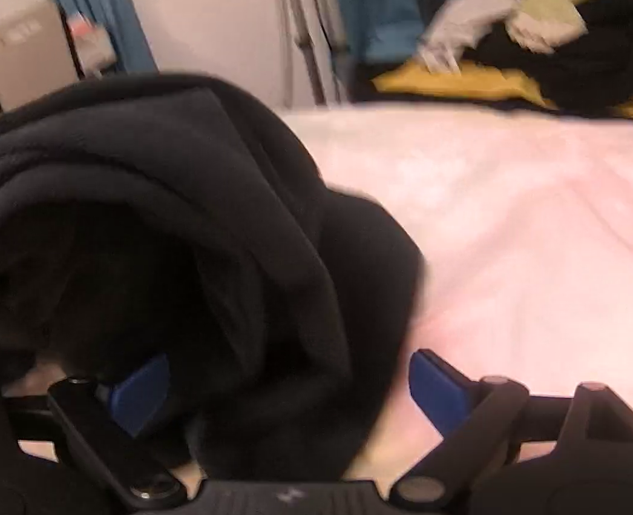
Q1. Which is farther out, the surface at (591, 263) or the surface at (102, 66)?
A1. The surface at (102, 66), by depth.

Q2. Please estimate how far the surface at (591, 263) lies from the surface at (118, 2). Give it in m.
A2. About 1.984 m, straight-line.

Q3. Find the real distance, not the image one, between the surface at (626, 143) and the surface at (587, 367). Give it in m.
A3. My estimate is 0.228 m.

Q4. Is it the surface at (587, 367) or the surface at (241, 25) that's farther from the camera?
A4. Probably the surface at (241, 25).

